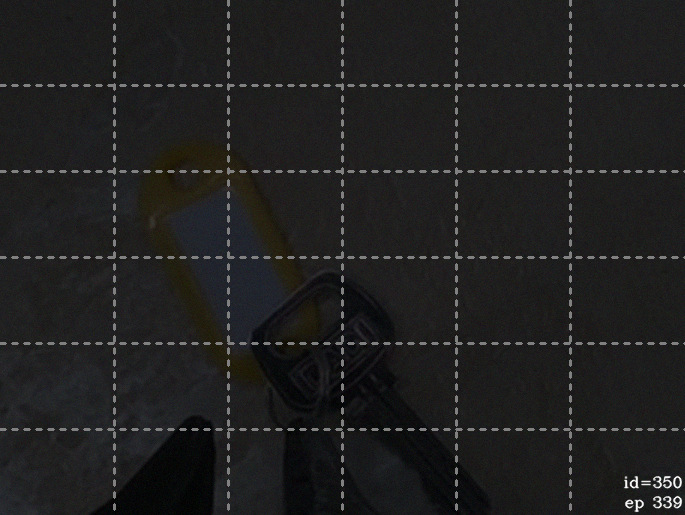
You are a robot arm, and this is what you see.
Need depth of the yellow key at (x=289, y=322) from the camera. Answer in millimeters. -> 183 millimeters
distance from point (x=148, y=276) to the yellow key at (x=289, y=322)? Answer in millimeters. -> 29 millimeters
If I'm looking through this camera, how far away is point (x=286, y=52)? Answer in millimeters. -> 193 millimeters
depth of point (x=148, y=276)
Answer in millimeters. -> 188 millimeters
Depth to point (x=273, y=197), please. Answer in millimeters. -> 189 millimeters
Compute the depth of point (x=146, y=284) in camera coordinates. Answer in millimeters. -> 187 millimeters
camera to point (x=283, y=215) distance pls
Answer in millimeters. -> 188 millimeters
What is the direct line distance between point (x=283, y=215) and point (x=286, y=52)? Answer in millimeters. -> 32 millimeters
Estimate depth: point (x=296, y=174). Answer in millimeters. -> 189 millimeters
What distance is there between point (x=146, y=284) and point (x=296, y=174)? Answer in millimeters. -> 35 millimeters
